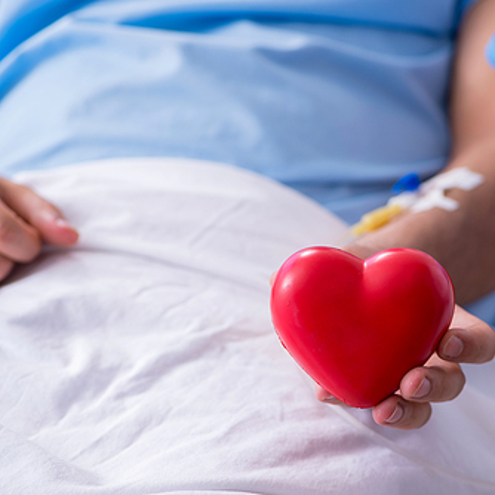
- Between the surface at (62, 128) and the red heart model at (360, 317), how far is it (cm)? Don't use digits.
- thirty-four centimetres
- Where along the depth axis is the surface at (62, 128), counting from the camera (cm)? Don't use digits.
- sixty-one centimetres
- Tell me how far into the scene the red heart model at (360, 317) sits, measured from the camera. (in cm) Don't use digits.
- forty centimetres
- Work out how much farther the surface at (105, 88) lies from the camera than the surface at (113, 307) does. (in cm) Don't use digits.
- fourteen centimetres
